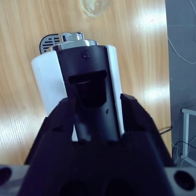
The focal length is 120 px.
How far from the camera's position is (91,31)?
12.95 inches

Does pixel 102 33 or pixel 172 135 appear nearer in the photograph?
pixel 102 33

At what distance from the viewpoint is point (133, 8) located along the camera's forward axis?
14.27 inches

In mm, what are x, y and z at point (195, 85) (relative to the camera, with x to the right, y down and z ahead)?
(1319, -163, 1658)

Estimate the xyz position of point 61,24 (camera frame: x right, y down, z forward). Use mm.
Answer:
(-89, -178, 301)

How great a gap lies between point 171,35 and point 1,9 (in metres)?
1.59

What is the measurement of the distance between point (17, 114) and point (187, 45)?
186.9 cm

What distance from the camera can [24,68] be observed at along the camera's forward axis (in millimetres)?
284

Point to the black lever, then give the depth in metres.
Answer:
[89,87], 0.115 metres

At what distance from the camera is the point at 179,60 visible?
147.4cm

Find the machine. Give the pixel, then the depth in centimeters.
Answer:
[78,78], 11.6 centimeters

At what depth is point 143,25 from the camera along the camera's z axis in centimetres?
38.1

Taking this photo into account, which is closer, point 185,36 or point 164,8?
point 164,8

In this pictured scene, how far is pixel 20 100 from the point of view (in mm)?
288

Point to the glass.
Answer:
(94, 6)

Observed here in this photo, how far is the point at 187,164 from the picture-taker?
1805 mm

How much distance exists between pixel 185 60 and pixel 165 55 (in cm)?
140.4

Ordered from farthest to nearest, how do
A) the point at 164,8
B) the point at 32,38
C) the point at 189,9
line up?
the point at 189,9
the point at 164,8
the point at 32,38

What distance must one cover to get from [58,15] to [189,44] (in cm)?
175.9

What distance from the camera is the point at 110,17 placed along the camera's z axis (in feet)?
1.12
